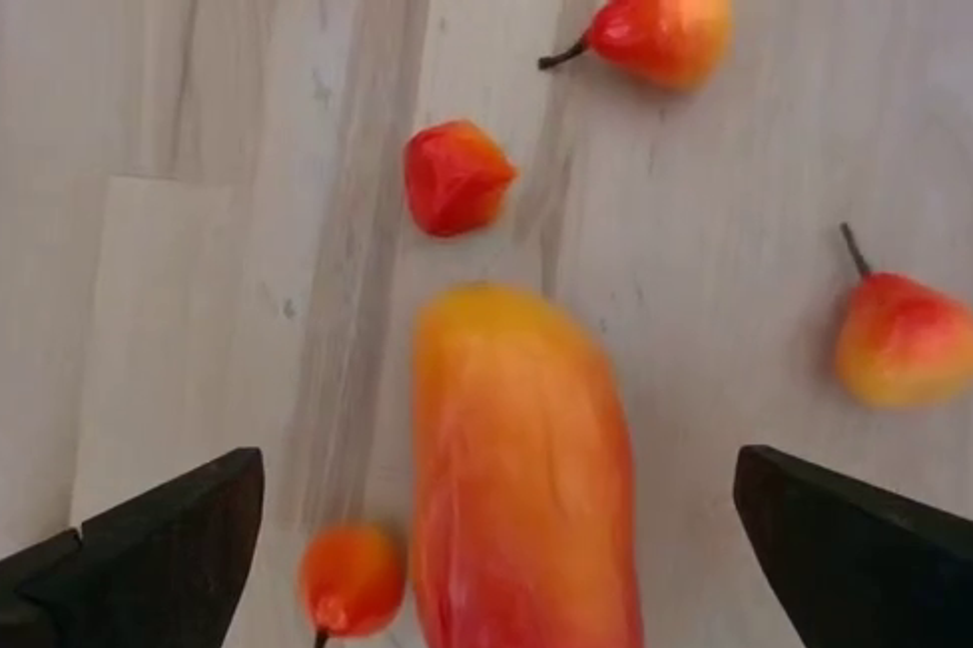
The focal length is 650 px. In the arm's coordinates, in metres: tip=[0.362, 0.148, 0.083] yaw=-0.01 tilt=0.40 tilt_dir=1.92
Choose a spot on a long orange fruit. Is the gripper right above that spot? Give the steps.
Long orange fruit: at (527, 507)
Where the gripper would land: (507, 451)
Gap right in the image: about 0.005 m
Gap up in the image: about -0.012 m
Image right, in the arm's axes = (cos(yaw), sin(yaw)) = (cos(-0.01), sin(-0.01)) = (1.000, -0.010)
Image up, in the arm's axes = (-sin(yaw), cos(yaw)) = (0.010, 1.000)
Move = gap right * image right + gap up * image up = 0.005 * (1.000, -0.010) + (-0.012) * (0.010, 1.000) = (0.005, -0.012) m
New position = tip + move = (0.362, 0.148) + (0.005, -0.012) = (0.367, 0.136) m
Length of the move = sqrt(0.005^2 + (-0.012)^2) = 0.013 m
Lined up (within 0.02 m)? 0.013 < 0.02, so yes
